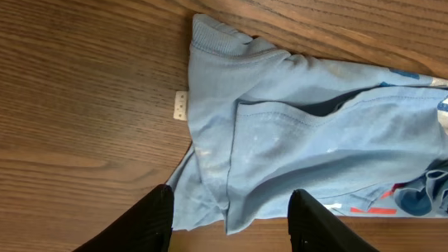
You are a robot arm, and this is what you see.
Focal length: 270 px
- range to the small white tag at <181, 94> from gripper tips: 12.9 cm
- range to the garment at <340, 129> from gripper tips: 16.1 cm
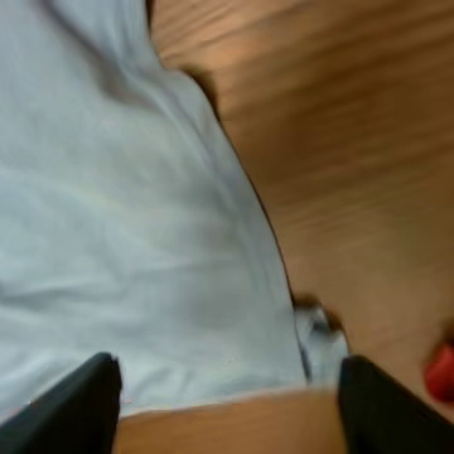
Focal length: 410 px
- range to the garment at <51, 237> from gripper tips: 14.6 cm
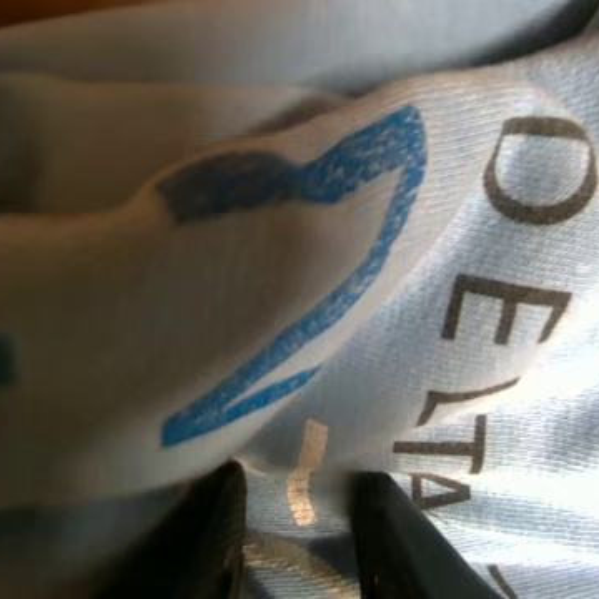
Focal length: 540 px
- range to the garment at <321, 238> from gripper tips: 4.6 cm
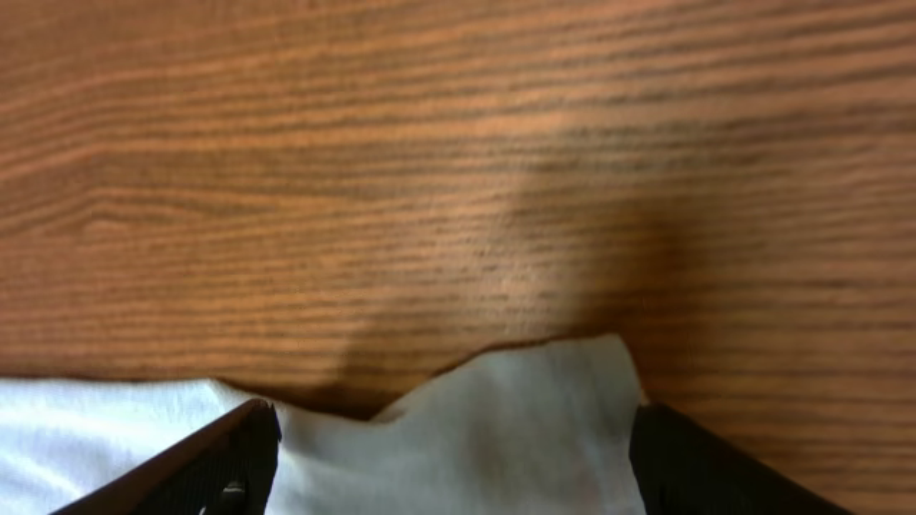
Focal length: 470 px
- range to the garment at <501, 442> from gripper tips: 2.2 cm
